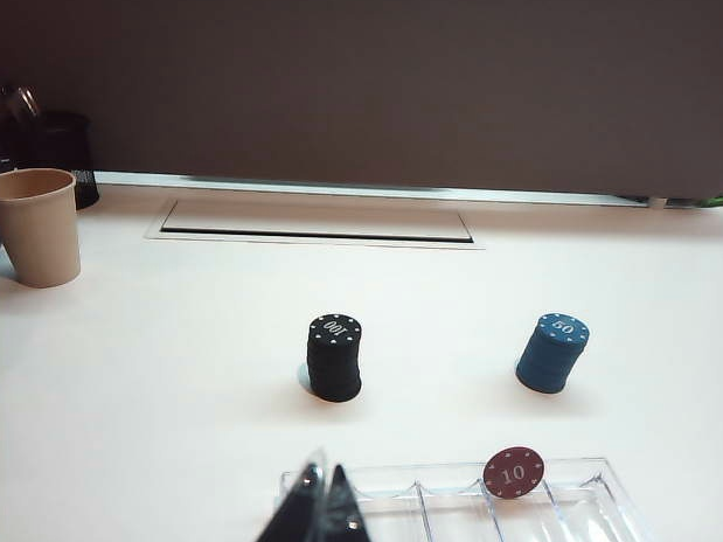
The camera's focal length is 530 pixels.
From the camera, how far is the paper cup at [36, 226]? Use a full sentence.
The estimated depth of the paper cup at [36, 226] from the camera is 46 cm.

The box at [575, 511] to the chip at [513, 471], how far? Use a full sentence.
The straight-line distance between the box at [575, 511] and the chip at [513, 471] is 5 cm.

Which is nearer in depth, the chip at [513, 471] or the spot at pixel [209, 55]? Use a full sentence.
The nearer to the camera, of the chip at [513, 471] and the spot at pixel [209, 55], is the chip at [513, 471].

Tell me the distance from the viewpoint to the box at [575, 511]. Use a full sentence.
The box at [575, 511] is at a depth of 32 cm.

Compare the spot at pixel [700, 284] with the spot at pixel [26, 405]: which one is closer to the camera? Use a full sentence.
In this photo, of the spot at pixel [700, 284] and the spot at pixel [26, 405], the one closer to the camera is the spot at pixel [26, 405].

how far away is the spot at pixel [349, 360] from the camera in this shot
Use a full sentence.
The spot at pixel [349, 360] sits 38 cm from the camera.

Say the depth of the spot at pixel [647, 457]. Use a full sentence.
From where the picture was taken, the spot at pixel [647, 457] is about 37 cm away.

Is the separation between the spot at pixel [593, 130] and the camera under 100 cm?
yes

